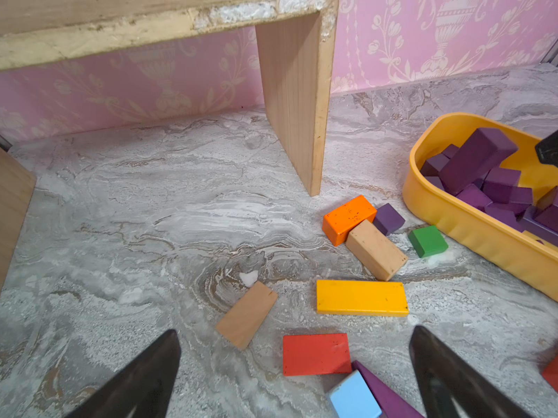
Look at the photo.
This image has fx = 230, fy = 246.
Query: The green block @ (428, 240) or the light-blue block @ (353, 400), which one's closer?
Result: The light-blue block is nearer.
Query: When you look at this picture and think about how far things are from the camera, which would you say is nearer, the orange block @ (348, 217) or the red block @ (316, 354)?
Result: That's the red block.
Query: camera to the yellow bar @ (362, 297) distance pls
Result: It's 23.4 cm away.
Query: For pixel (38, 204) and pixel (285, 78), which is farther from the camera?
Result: Pixel (38, 204) is farther.
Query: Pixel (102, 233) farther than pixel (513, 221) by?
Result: The gap is 8.8 cm.
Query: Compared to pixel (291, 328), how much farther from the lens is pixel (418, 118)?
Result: Estimated 17.0 cm.
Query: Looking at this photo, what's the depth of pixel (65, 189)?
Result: 37.1 cm from the camera.
